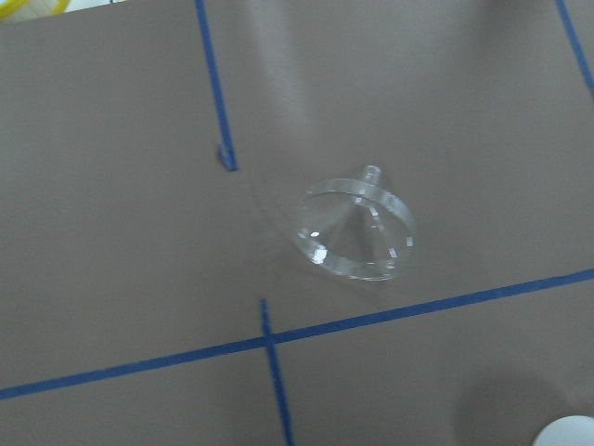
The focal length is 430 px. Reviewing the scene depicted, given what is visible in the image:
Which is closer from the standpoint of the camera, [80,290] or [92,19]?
[80,290]

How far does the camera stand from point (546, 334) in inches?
16.51

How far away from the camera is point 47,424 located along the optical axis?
0.436 meters

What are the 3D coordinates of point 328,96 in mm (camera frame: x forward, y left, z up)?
(471, -34, 140)

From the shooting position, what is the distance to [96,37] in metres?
0.498

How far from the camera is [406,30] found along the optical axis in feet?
1.568

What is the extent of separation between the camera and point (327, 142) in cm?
46.3

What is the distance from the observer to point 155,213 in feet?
1.512

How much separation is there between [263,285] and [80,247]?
0.201m

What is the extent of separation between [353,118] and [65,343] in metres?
0.384

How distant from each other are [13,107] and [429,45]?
474mm

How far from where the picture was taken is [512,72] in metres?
0.463

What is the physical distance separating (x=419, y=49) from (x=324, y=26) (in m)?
0.109

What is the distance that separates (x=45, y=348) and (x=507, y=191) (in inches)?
19.90

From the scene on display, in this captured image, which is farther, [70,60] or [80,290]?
[70,60]

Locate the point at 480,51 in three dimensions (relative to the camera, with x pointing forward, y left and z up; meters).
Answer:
(0.469, -0.200, 0.189)

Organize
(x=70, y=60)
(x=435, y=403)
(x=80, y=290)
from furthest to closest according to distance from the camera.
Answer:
(x=70, y=60), (x=80, y=290), (x=435, y=403)

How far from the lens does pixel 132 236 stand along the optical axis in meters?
0.459

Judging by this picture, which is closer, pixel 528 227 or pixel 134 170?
pixel 528 227

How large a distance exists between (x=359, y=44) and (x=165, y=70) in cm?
22.0

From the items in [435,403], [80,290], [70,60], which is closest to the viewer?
[435,403]

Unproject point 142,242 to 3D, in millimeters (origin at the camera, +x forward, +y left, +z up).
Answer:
(457, 164, -18)

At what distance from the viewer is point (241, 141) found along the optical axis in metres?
0.468
